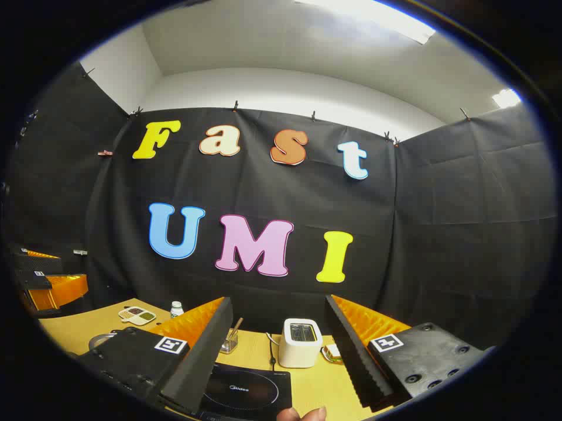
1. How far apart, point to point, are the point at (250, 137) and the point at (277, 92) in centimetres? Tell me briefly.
Close to 63.8 centimeters.
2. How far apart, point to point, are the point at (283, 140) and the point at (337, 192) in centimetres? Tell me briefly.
Close to 47.1 centimeters.
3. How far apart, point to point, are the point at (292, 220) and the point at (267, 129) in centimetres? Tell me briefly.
Close to 64.4 centimeters.
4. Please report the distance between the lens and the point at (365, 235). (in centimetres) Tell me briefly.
98.0 centimeters from the camera.
